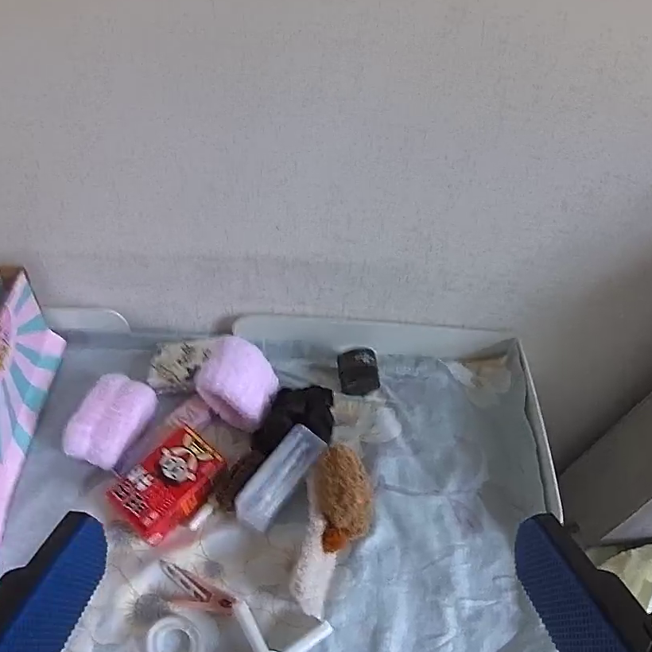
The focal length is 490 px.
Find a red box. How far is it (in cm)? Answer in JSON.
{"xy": [167, 485], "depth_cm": 31.8}
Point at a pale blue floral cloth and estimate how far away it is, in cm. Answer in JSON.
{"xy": [412, 640], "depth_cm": 28.6}
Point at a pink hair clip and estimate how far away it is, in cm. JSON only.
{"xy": [203, 596], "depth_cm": 29.5}
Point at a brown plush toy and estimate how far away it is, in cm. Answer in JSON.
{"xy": [342, 494], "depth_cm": 30.3}
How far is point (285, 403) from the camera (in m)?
0.366
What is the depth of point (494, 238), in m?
0.334
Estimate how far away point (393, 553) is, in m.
0.323
